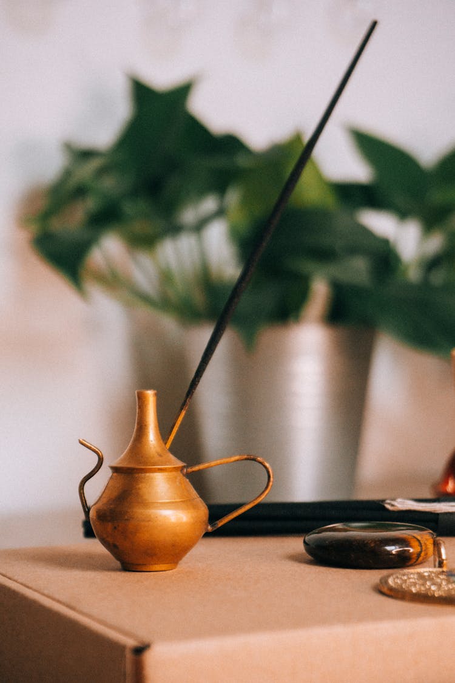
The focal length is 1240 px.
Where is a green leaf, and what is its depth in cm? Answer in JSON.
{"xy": [324, 247], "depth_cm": 70.2}
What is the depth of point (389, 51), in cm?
93.4
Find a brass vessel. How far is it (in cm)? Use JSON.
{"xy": [153, 499], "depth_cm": 46.8}
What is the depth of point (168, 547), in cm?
46.7
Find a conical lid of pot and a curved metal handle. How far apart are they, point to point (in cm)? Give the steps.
Conical lid of pot: at (146, 441), depth ≈ 48.7 cm
Curved metal handle: at (247, 504), depth ≈ 50.5 cm
Difference across the image ≈ 4.8 cm
Depth difference = 50.5 - 48.7 = 1.8 cm
Total distance = sqrt(difference across the image^2 + depth difference^2) = sqrt(4.8^2 + 1.8^2) = 5.1 cm
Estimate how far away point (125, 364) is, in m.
0.808
